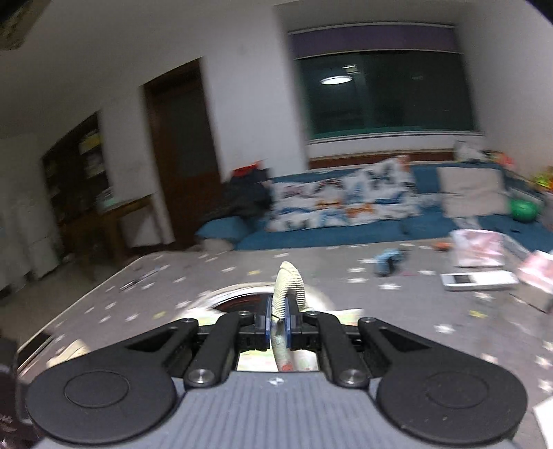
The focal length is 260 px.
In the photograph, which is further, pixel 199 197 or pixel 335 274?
pixel 199 197

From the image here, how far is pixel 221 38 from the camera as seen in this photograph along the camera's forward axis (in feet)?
6.21

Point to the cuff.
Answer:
[289,280]

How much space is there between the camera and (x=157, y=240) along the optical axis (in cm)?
294.8

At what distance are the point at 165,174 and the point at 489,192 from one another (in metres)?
3.15

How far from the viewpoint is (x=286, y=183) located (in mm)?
2104

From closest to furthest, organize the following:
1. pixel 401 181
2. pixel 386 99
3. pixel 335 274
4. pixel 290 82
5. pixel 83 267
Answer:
1. pixel 335 274
2. pixel 401 181
3. pixel 290 82
4. pixel 386 99
5. pixel 83 267

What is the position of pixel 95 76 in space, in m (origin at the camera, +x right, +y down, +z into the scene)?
(-2.447, -2.211, 2.297)

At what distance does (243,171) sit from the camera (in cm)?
209.0

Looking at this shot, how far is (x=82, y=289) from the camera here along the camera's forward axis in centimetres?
232.3

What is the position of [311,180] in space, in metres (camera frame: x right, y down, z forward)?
(0.289, -0.473, 2.033)

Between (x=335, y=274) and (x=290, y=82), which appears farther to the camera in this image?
(x=290, y=82)

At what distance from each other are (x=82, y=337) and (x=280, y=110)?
2.16 metres

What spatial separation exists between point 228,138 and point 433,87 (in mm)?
2358

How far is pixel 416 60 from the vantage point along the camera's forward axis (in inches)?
80.71

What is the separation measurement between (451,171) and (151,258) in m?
2.10

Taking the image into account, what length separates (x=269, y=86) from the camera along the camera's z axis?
6.507 feet

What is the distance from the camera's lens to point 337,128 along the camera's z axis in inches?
102.74
